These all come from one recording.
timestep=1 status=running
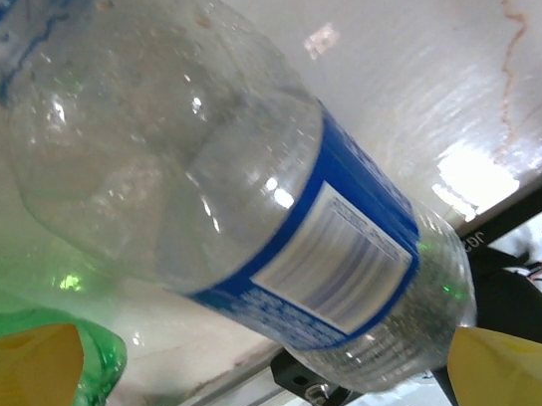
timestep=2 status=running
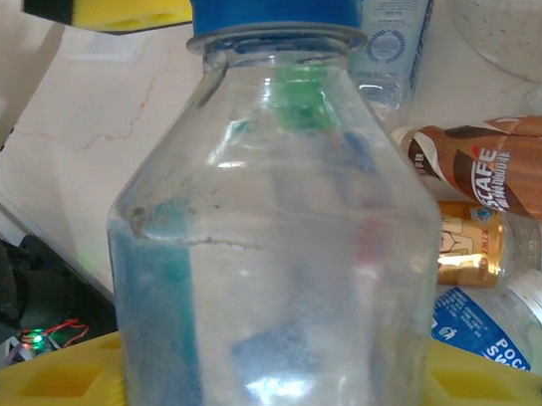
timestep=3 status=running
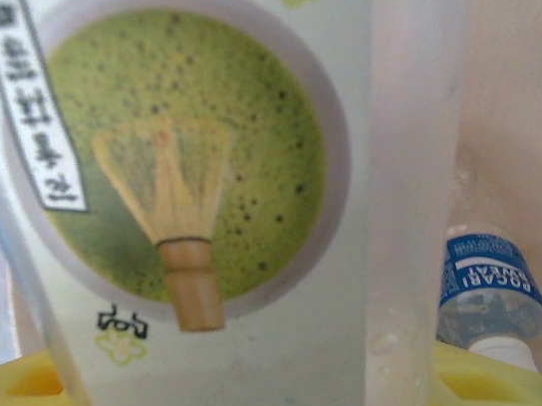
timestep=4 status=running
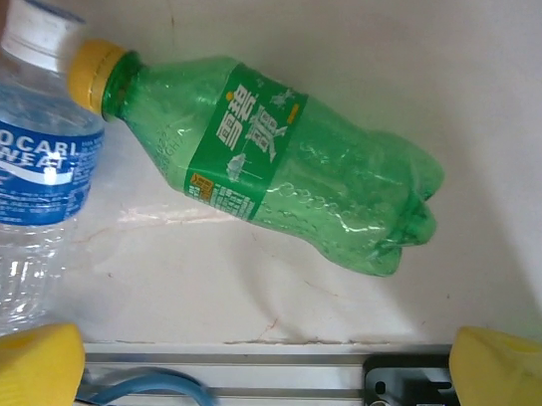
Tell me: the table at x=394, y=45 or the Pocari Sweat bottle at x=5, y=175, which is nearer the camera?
The Pocari Sweat bottle.
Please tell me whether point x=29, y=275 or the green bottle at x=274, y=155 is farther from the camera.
Point x=29, y=275.
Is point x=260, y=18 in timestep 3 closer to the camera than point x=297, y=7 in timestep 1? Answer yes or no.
Yes.
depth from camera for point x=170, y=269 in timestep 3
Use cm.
5.5 cm.
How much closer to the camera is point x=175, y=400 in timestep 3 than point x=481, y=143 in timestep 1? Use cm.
9.1 cm.
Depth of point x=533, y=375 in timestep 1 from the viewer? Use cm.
6.8 cm.
